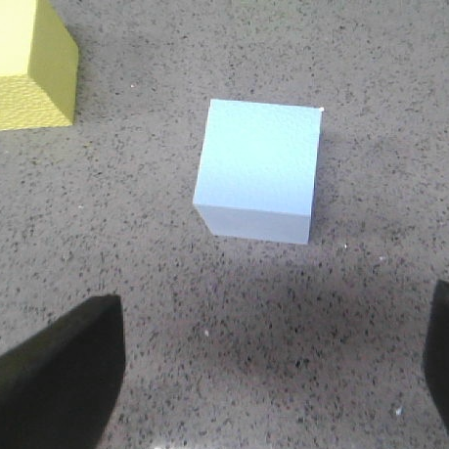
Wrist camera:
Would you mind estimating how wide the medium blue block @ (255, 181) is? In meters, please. about 0.058m
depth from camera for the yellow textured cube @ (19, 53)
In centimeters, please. about 27.5cm
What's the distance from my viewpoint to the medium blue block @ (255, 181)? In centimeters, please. about 24.1cm
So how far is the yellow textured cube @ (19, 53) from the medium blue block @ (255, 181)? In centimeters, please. about 15.8cm
